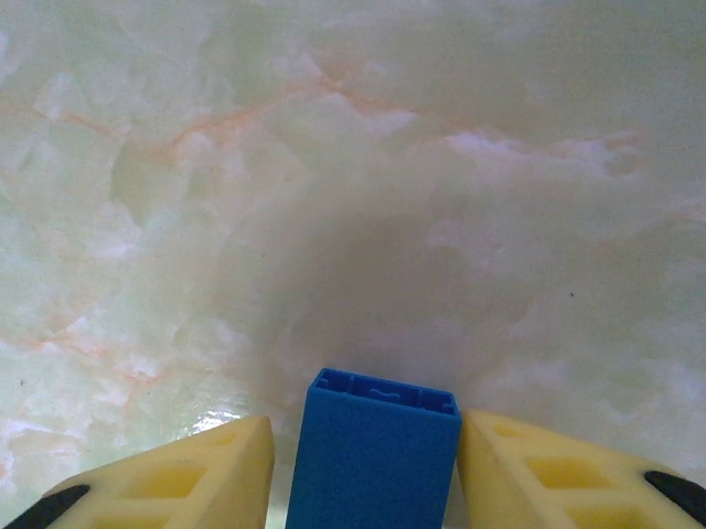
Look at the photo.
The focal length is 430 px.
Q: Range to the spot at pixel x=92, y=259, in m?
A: 0.109
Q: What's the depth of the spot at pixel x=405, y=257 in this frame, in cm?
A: 10.0
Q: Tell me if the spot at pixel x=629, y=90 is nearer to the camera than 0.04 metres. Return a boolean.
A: false
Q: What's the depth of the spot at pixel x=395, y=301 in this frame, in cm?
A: 10.0
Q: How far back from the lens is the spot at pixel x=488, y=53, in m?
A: 0.096
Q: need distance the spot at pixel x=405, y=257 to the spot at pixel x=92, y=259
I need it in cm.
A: 7.9
